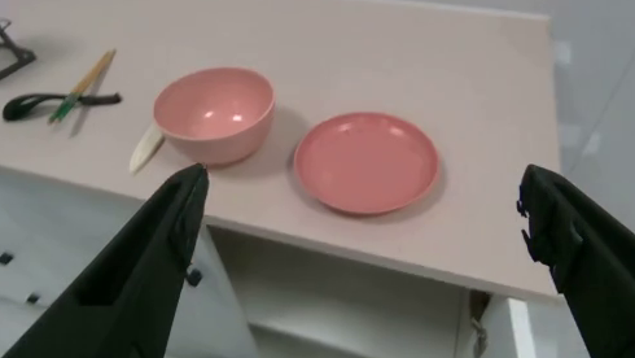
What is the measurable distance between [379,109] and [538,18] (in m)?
0.41

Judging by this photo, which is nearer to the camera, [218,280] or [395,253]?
[395,253]

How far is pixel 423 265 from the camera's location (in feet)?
1.34

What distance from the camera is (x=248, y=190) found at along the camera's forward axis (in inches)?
19.38

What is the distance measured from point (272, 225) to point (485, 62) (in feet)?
1.44

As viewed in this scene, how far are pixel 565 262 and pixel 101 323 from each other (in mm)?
99

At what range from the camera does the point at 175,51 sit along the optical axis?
74.0 cm

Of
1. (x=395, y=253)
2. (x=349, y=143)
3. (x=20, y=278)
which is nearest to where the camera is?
(x=395, y=253)

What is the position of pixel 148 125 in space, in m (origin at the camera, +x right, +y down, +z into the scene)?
(-0.234, -0.074, 0.594)

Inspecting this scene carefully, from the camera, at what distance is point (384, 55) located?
26.97 inches

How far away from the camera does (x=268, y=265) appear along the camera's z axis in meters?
0.82

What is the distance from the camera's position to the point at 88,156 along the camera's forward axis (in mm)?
555

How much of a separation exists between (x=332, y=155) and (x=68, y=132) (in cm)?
36.9

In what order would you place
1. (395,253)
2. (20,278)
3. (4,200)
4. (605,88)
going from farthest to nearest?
(20,278)
(605,88)
(4,200)
(395,253)

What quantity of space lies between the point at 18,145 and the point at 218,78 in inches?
11.26

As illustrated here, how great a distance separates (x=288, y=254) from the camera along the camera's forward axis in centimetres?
83.9

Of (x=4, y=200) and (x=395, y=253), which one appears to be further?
(x=4, y=200)

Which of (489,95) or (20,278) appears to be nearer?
(489,95)

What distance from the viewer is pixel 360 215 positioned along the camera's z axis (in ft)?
1.49

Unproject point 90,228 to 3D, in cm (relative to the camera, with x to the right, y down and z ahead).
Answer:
(-32.9, 7.3, 62.0)

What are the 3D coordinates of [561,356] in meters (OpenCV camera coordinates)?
(0.627, 0.456, 1.043)

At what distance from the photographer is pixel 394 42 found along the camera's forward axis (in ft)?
2.34

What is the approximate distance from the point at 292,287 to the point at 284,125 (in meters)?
0.35
